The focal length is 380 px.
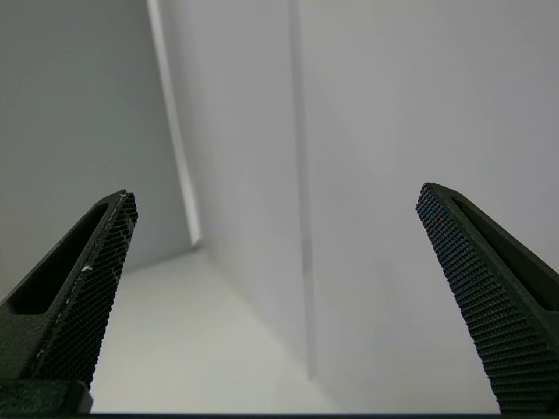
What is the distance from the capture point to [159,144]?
31.36 inches

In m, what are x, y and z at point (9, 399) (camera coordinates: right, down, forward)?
(-0.044, 0.031, 0.057)

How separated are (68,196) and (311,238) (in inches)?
21.31

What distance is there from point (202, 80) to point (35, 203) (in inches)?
16.31

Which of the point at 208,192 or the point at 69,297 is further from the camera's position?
the point at 208,192

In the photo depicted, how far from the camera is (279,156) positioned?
47.8cm

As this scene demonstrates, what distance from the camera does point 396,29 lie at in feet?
0.924

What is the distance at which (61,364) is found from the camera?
0.233 ft

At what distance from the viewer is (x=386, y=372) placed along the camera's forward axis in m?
0.406

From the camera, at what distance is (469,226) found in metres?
0.103

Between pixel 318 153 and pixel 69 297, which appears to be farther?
pixel 318 153

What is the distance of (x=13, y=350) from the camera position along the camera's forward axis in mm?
65

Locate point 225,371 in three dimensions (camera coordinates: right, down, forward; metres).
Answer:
(-0.084, 0.249, 0.573)

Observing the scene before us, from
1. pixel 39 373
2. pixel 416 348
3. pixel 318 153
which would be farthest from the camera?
pixel 318 153

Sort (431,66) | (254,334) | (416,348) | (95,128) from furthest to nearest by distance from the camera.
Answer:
1. (95,128)
2. (254,334)
3. (416,348)
4. (431,66)

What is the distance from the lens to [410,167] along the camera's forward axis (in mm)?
307

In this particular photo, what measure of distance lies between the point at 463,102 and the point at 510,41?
43 mm

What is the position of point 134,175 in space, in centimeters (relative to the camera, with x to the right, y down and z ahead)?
(-31.0, -7.3, 78.8)

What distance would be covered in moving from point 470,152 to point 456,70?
0.176ft

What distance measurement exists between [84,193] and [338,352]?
1.912ft

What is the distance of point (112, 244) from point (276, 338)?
22.63 inches

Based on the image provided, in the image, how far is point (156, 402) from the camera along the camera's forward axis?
0.522 m
